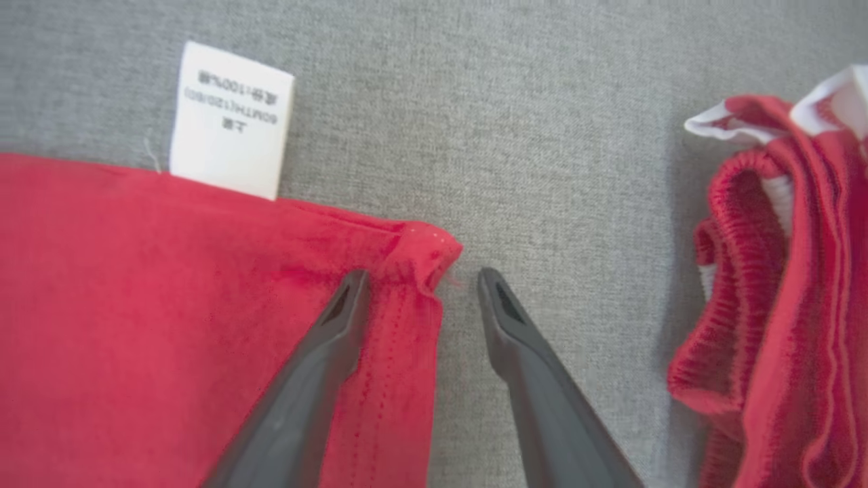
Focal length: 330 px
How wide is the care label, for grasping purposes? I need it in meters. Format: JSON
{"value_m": 0.029}

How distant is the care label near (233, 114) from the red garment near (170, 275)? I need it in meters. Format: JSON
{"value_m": 0.048}

